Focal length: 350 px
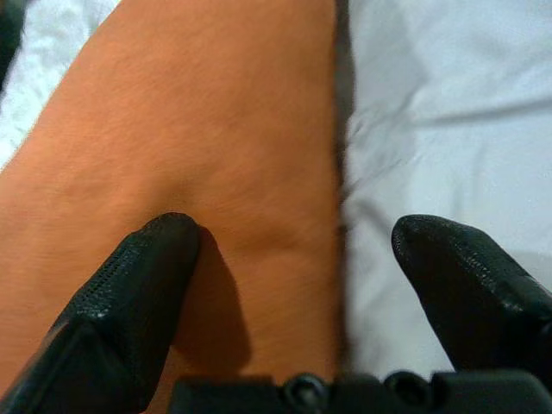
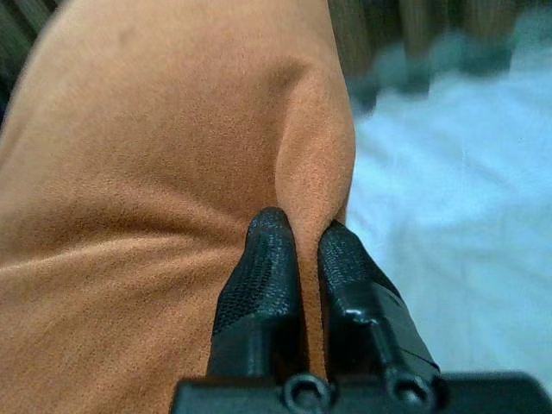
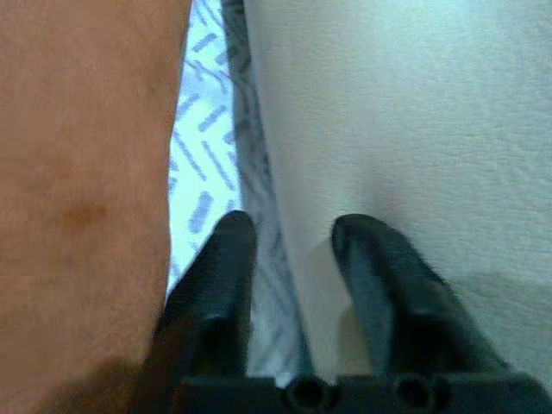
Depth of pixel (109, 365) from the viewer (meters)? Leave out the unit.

0.073

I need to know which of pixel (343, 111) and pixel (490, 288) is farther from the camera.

pixel (343, 111)

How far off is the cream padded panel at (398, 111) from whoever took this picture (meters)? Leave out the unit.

0.102

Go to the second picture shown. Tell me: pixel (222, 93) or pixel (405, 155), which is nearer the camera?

pixel (222, 93)

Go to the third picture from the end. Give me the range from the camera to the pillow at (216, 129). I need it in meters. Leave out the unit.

0.120

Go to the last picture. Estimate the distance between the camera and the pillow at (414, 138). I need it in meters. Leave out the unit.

0.097

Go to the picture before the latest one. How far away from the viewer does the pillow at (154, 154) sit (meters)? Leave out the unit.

0.109

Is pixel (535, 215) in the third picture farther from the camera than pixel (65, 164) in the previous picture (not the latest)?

No.

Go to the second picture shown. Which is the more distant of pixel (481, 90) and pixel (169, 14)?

pixel (481, 90)

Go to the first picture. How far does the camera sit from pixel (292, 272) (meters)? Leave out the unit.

0.107

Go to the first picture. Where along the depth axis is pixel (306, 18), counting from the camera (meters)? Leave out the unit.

0.179

